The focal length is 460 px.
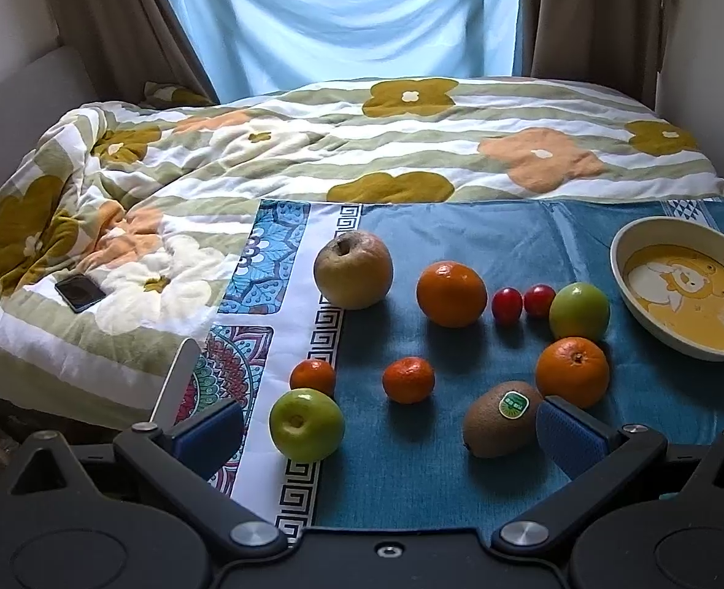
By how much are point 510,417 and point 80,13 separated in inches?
76.75

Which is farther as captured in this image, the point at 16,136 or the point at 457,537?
the point at 16,136

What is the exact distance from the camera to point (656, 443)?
0.270ft

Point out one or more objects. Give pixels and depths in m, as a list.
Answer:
- soft quilted duvet (286, 155): 1.105 m
- fruit (451, 293): 0.377 m

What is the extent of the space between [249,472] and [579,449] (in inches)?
10.91

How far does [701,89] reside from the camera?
1.036 m

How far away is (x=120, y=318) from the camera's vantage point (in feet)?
2.415

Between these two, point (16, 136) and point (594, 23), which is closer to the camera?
point (16, 136)

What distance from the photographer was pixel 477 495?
0.958 feet

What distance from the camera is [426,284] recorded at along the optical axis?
387mm

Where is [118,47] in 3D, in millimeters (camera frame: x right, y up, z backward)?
(-977, 969, -1433)

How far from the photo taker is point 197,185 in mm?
1074

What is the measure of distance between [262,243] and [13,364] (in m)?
0.650

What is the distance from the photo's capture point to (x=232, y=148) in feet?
3.744

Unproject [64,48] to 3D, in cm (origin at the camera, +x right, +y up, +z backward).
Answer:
(-114.4, 92.7, -127.7)

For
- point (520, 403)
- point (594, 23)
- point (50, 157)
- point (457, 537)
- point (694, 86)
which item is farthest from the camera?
point (594, 23)

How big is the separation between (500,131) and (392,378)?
92.5cm

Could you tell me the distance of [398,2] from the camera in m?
1.431
